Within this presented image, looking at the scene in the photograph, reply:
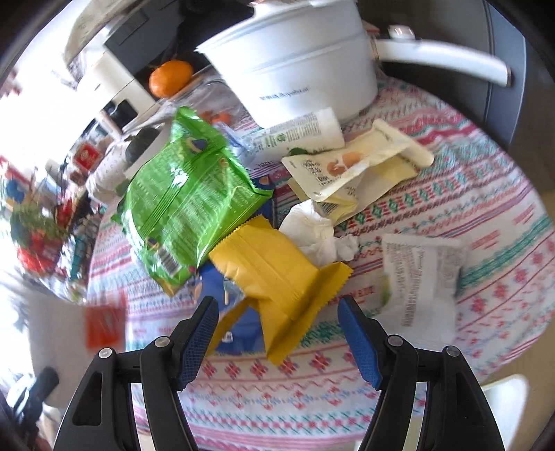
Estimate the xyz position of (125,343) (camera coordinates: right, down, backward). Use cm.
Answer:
(-24.3, 15.8, -24.4)

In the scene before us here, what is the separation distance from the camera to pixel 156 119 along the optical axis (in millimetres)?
412

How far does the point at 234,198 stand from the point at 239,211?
0.040ft

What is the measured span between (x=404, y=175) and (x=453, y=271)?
4.25 inches

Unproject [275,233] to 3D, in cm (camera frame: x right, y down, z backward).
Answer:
(-0.3, -0.7, -15.2)

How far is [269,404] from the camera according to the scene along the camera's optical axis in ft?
0.487

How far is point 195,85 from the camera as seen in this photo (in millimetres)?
281

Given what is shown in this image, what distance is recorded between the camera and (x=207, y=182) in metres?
0.173

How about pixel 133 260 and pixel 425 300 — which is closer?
pixel 425 300

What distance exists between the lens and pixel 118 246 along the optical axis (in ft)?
1.204

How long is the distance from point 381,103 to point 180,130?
0.270 metres

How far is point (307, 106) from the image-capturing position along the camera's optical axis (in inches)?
8.46

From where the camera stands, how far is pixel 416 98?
0.705 ft

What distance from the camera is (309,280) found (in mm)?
123

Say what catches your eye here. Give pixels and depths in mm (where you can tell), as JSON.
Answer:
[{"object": "white-grey wrapper", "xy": [420, 278], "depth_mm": 117}, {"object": "yellow wrapper", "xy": [274, 274], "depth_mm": 129}, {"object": "cream pouch", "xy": [350, 167]}, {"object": "tube", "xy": [298, 134], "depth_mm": 213}]

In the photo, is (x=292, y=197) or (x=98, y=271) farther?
(x=98, y=271)

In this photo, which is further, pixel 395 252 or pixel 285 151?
pixel 285 151

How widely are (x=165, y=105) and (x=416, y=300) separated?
23.24 inches
